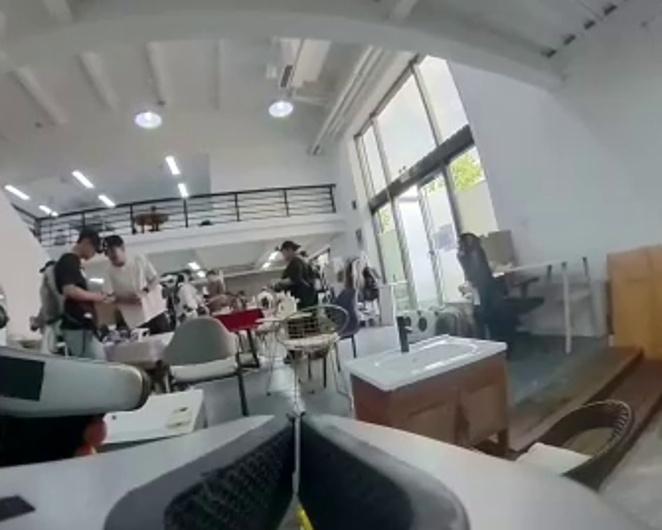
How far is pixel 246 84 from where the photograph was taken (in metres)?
5.646

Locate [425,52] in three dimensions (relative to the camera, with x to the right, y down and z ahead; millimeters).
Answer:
(755, -1622, 1993)

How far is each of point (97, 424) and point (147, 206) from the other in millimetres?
7867

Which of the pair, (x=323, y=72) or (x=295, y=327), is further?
(x=323, y=72)

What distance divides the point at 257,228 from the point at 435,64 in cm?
508.7

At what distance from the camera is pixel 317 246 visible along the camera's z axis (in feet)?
25.313

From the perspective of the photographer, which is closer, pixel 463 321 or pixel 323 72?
pixel 463 321

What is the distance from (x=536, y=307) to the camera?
254.7 cm

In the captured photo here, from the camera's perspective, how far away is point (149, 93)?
205.23 inches

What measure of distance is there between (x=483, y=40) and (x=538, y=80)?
0.864 m

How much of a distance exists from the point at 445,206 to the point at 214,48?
5.005 metres

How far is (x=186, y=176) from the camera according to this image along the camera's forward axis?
657.7 cm

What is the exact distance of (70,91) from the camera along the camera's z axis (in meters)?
4.259

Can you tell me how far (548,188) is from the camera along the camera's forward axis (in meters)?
2.825

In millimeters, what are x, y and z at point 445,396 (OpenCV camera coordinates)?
(464, 519, 1108)

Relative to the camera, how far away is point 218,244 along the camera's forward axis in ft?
22.122

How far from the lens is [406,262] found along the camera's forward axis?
6020 mm

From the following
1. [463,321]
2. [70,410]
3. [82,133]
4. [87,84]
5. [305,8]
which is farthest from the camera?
[82,133]

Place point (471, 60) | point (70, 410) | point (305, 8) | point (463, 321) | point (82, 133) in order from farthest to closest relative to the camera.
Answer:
point (82, 133), point (463, 321), point (471, 60), point (305, 8), point (70, 410)

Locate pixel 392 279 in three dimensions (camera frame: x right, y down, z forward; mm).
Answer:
(1302, 313, 6298)

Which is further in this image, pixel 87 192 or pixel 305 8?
pixel 87 192

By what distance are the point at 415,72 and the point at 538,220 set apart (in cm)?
363.2

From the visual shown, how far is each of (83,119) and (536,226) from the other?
886.5cm
